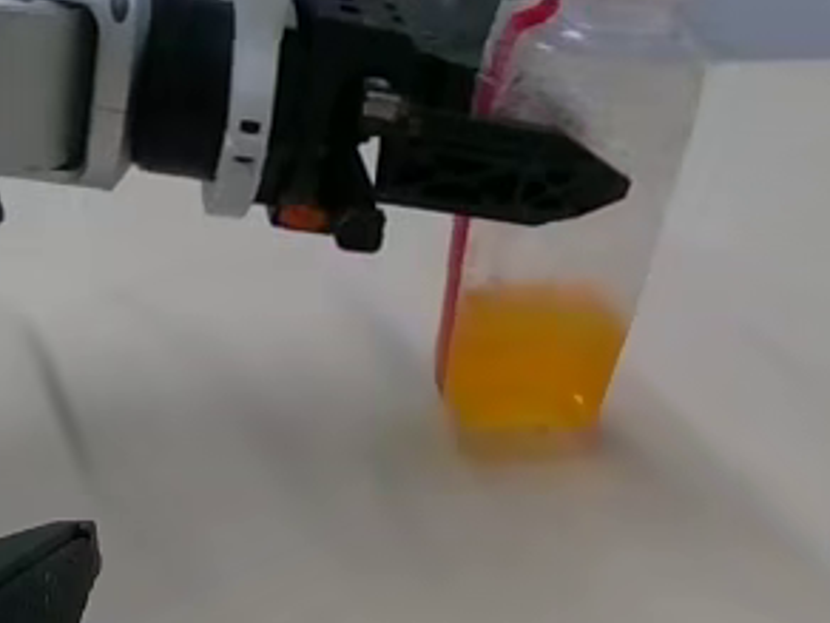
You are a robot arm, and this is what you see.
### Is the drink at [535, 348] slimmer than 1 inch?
Nope.

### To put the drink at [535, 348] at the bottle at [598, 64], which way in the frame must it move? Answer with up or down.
Up.

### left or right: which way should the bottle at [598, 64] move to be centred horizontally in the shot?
Left.

